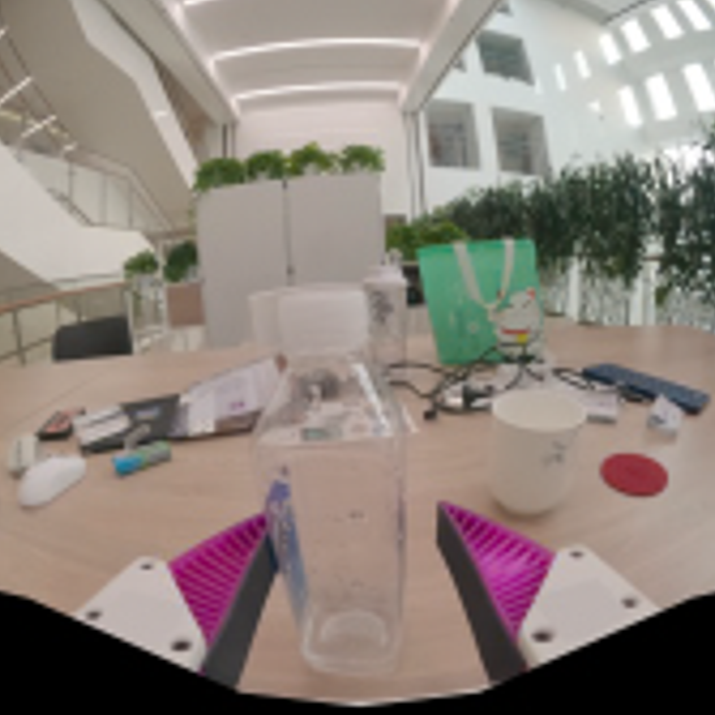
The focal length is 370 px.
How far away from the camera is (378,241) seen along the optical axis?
9.757 feet

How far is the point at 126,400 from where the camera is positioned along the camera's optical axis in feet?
2.159

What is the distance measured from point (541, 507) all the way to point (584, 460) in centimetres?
13.2

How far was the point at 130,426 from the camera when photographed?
50.3 cm

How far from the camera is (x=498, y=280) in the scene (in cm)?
72.4

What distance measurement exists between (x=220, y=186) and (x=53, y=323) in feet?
8.020

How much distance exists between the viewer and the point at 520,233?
3.618 meters

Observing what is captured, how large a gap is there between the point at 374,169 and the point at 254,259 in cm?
129.8

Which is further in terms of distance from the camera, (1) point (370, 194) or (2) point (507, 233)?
(2) point (507, 233)

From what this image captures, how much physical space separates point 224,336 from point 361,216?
1524 millimetres

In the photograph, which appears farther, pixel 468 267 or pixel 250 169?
pixel 250 169

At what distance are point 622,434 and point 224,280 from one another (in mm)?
3043

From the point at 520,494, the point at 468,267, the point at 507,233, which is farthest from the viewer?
the point at 507,233

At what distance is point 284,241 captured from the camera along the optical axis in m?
2.929

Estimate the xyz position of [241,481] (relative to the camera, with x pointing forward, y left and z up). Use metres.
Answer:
(0.382, 0.127, -0.136)

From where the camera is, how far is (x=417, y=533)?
28.7cm

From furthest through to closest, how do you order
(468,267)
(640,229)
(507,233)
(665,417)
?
(507,233) > (640,229) > (468,267) > (665,417)

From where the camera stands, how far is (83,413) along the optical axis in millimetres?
566

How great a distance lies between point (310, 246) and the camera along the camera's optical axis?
9.697 feet

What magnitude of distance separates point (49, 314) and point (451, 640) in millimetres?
4484

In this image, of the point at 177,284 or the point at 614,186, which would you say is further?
the point at 177,284

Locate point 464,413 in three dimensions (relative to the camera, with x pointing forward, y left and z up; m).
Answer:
(0.536, -0.159, -0.082)

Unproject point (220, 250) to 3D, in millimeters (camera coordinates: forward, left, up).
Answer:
(2905, 1148, 901)
